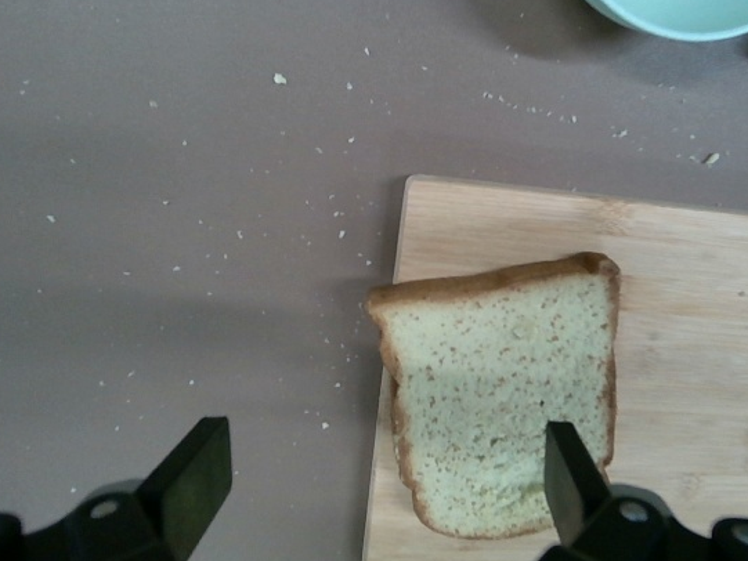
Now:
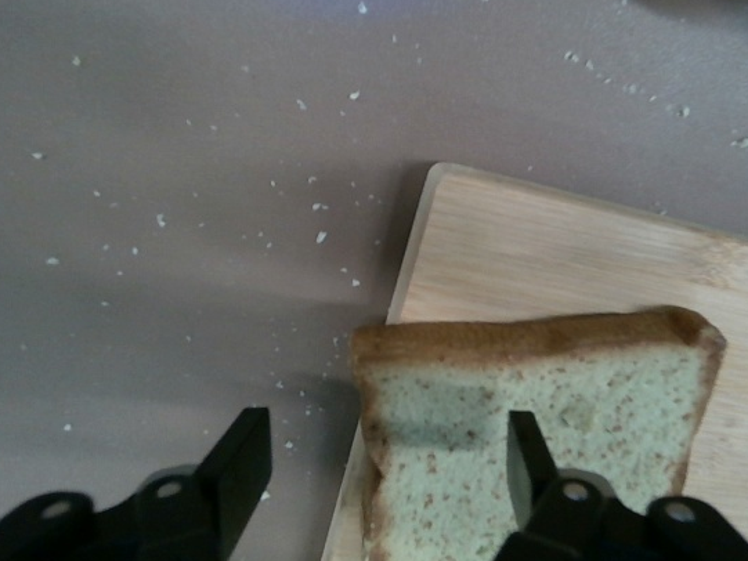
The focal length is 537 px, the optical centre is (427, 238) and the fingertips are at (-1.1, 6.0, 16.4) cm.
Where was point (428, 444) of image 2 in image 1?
[425, 359]
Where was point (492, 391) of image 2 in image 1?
[462, 318]
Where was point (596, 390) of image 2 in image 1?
[534, 311]
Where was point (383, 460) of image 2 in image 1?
[397, 373]
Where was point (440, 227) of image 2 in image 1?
[414, 215]
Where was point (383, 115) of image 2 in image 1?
[371, 149]
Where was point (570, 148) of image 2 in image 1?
[498, 154]
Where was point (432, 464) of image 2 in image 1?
[430, 374]
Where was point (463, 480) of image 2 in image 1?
[454, 384]
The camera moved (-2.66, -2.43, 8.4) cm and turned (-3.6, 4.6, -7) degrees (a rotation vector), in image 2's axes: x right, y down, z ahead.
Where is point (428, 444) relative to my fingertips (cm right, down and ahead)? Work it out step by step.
Same point in image 1: (425, 359)
Lens distortion: small
Corrected for the turn = (425, 359) rotated by (3.6, -4.6, 7) degrees = (370, 321)
Parallax in y = 321 - 444 = -123 px
Pixels from centre = 321 - 238 = 83 px
Depth = (focal length * move down - pixels from centre * move ahead) / parallax = (537 * (-2.43) - 83 * 8.4) / (-123) = (-1304.91 - 697.2) / (-123) = -2002.11 / (-123) = 16.3 cm
Right of the camera = (x - centre x) * depth / focal length = (428 - 427) * 16.3 / 537 = 0.0 cm
Down from the camera = (y - centre y) * depth / focal length = (444 - 238) * 16.3 / 537 = 6.3 cm
From the fingertips = (right, down, depth) - fingertips = (0.0, 6.3, 16.3) - (-1.1, 6.0, 16.4) = (1.1, 0.3, -0.1) cm
Between the fingers? yes
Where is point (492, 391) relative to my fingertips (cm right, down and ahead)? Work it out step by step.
Same point in image 1: (462, 318)
Lens distortion: small
Corrected for the turn = (462, 318) rotated by (3.6, -4.6, 7) degrees = (411, 285)
Parallax in y = 285 - 391 = -106 px
Pixels from centre = 285 - 238 = 47 px
Depth = (focal length * move down - pixels from centre * move ahead) / parallax = (537 * (-2.43) - 47 * 8.4) / (-106) = (-1304.91 - 394.8) / (-106) = -1699.71 / (-106) = 16.0 cm
Right of the camera = (x - centre x) * depth / focal length = (492 - 427) * 16.0 / 537 = 1.9 cm
Down from the camera = (y - centre y) * depth / focal length = (391 - 238) * 16.0 / 537 = 4.6 cm
From the fingertips = (right, down, depth) - fingertips = (1.9, 4.6, 16.0) - (-1.1, 6.0, 16.4) = (3.0, -1.4, -0.4) cm
Between the fingers? maybe
